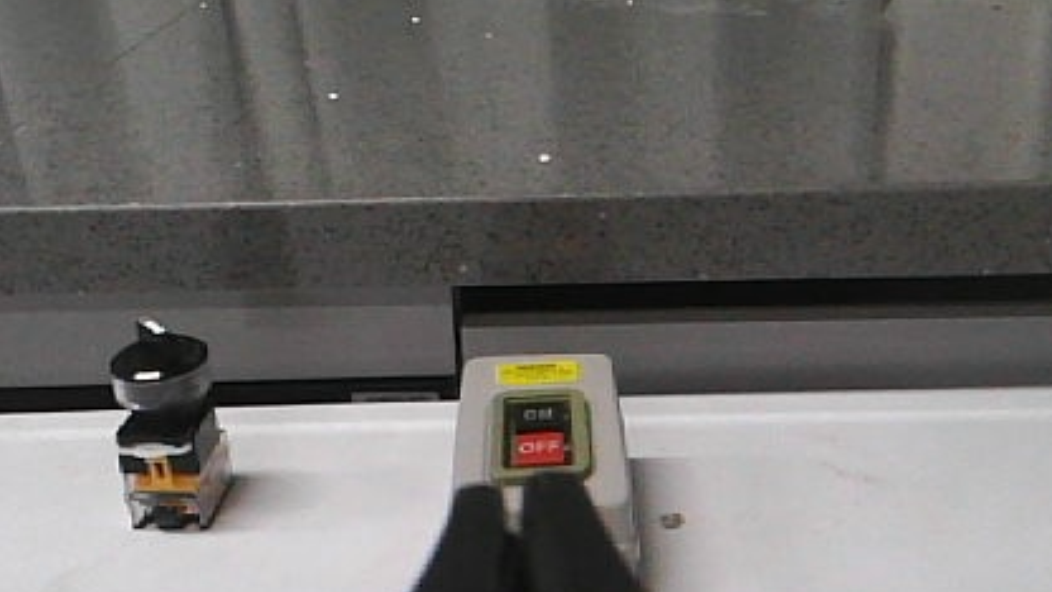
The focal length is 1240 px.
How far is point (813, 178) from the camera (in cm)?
51.0
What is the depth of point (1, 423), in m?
0.540
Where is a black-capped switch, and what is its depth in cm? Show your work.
Position in the image: (165, 418)
Endpoints: (163, 325), (179, 527)
Size in the image = sqrt((179 - 163)^2 + (527 - 325)^2) = 203 px
True size ≈ 7.5 cm
Depth = focal length * true size / size in the image = 1240 * 7.5 / 203 = 45.8 cm
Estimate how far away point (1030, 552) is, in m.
0.430
